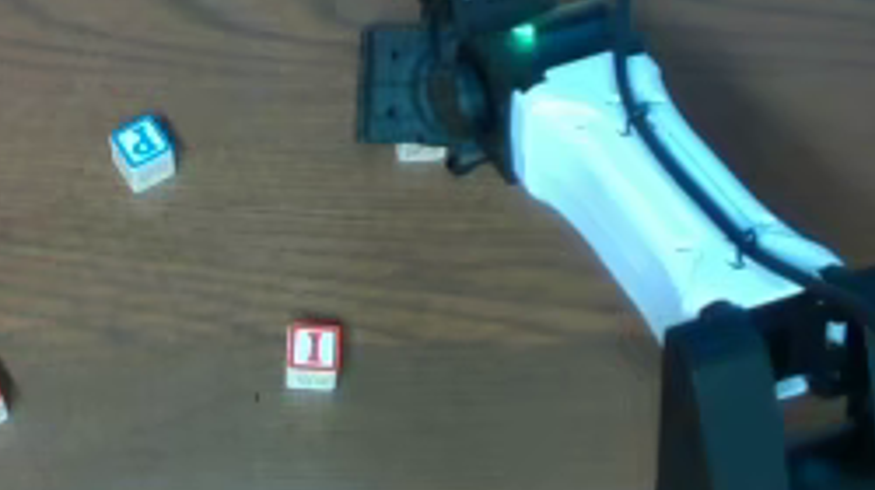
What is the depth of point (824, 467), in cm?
59.8
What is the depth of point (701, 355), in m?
0.563
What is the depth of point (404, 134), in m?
0.901
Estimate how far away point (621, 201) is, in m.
0.648
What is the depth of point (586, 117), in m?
0.678
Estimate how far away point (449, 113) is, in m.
0.756
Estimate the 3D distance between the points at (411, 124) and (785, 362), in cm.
35.3
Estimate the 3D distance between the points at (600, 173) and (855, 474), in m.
0.162
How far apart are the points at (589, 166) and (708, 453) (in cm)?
15.5
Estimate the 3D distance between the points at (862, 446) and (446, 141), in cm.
36.8
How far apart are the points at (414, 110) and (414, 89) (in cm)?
1.3
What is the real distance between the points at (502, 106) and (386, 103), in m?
0.182
